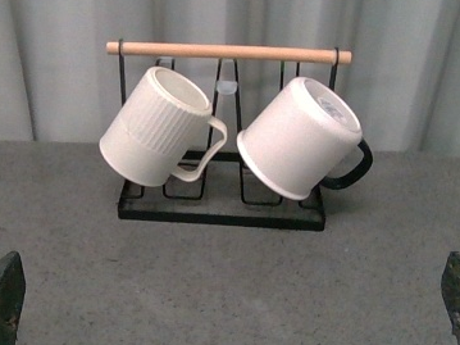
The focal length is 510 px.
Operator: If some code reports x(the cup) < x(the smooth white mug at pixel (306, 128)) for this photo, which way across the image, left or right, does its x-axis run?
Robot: right
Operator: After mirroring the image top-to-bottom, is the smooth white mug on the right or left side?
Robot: right
